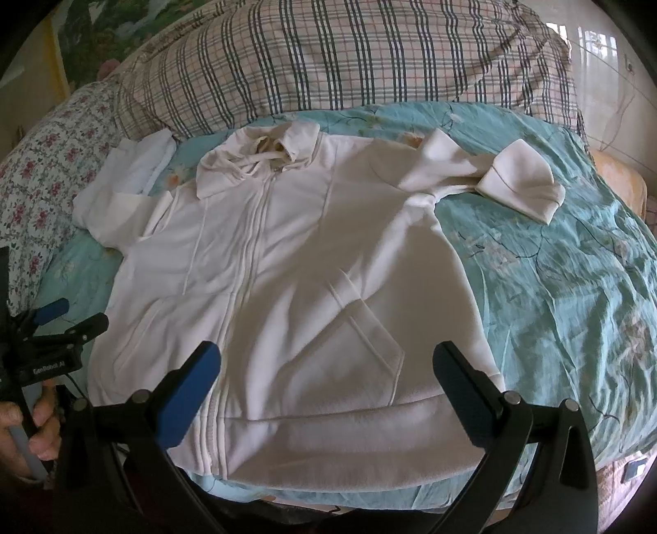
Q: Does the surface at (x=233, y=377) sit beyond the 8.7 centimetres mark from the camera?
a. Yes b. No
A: a
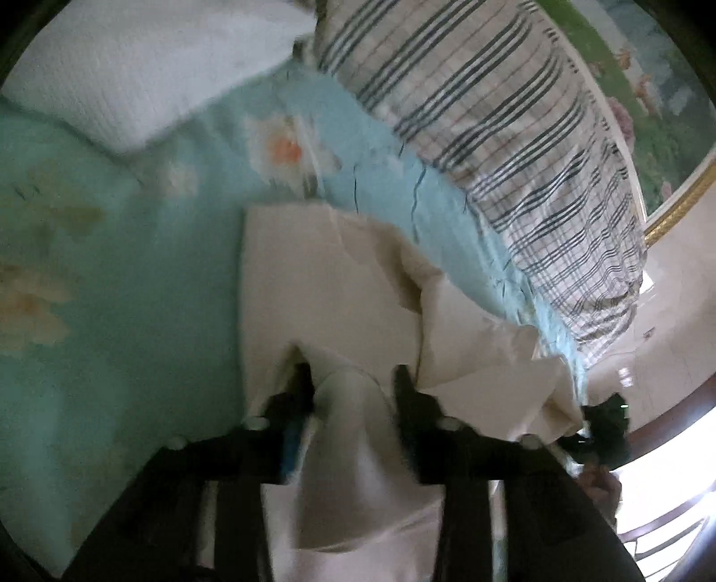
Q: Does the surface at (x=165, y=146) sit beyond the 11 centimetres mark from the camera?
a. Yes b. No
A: a
